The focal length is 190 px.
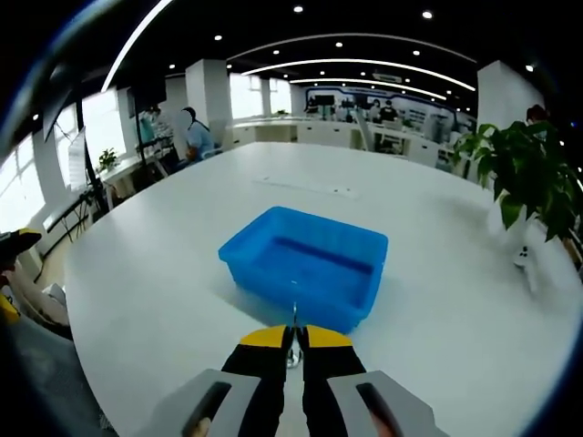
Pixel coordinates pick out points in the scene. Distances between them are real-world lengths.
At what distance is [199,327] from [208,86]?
3.91 m

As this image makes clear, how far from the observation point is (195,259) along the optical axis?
0.27 metres

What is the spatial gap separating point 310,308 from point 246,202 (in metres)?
0.30

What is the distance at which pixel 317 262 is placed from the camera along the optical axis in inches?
10.24

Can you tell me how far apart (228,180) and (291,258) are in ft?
1.26

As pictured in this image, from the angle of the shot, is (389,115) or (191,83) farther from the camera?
(389,115)

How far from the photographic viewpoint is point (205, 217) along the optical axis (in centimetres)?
37.5

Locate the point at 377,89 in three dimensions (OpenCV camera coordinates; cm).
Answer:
(237.3, -403.4, 399.1)

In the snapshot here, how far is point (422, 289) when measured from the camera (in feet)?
0.69

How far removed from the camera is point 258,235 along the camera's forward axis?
0.26 metres

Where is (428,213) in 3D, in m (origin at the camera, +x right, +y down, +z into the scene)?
(0.309, -0.042, 0.364)

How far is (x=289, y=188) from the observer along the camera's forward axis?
465mm

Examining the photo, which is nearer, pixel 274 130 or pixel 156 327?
pixel 156 327

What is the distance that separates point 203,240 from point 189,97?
153.84 inches

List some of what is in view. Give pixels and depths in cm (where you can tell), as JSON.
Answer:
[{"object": "potted plant", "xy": [514, 174]}, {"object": "blue container", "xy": [306, 264], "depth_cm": 25.9}, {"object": "tweezers", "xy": [293, 318]}, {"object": "white worktop", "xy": [164, 272], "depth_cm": 24.7}]

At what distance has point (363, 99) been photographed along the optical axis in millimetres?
4005

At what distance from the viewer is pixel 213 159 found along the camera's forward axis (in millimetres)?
798

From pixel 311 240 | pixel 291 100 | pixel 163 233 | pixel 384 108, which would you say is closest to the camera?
pixel 311 240
